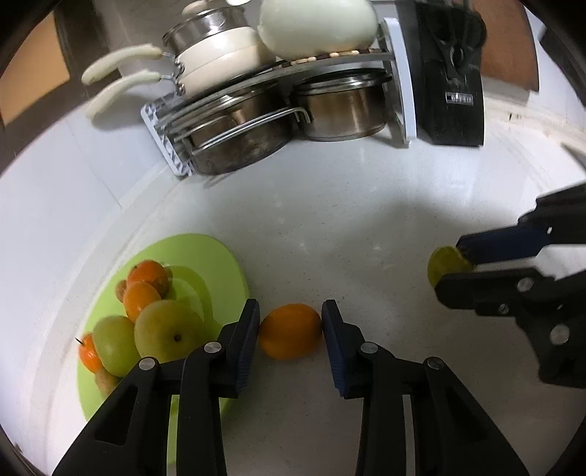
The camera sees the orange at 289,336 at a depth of 4.1 inches.
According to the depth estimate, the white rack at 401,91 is 7.1 inches from the camera.
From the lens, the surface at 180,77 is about 9.4 inches away.
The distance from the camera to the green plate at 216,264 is 6.7 inches.
